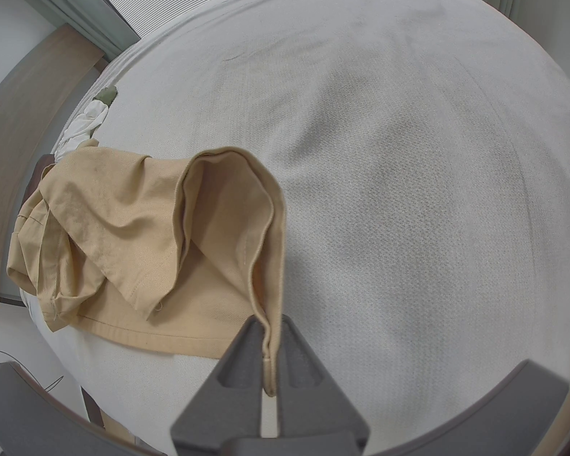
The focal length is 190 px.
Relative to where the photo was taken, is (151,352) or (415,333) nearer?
(415,333)

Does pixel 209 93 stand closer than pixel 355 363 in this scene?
No

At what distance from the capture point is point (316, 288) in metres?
0.099

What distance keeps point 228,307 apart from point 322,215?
76 mm

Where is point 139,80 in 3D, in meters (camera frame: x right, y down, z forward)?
(-0.313, -0.322, 0.264)

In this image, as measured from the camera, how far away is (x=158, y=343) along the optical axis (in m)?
0.104

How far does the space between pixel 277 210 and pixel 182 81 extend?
0.915 ft

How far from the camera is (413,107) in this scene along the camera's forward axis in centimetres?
10.8

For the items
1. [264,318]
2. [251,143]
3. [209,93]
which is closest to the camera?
[264,318]

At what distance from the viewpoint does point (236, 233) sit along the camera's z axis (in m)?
0.090

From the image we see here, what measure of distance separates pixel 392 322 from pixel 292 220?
7.9 centimetres

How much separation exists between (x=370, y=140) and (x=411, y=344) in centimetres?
12.1

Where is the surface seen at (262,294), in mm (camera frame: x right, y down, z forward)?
(-10, 30, 82)

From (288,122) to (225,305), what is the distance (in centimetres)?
13.5

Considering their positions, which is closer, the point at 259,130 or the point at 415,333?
the point at 415,333

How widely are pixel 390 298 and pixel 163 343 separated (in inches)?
5.76

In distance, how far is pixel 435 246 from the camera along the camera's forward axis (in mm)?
88

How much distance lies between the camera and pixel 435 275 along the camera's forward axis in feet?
0.281

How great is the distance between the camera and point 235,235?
0.296ft

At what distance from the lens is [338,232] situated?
0.103 meters

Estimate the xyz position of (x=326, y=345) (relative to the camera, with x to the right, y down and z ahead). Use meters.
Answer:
(0.023, 0.063, 0.091)

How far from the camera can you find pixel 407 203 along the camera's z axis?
0.096 meters

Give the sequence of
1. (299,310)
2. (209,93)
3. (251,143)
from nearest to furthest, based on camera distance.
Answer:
1. (299,310)
2. (251,143)
3. (209,93)
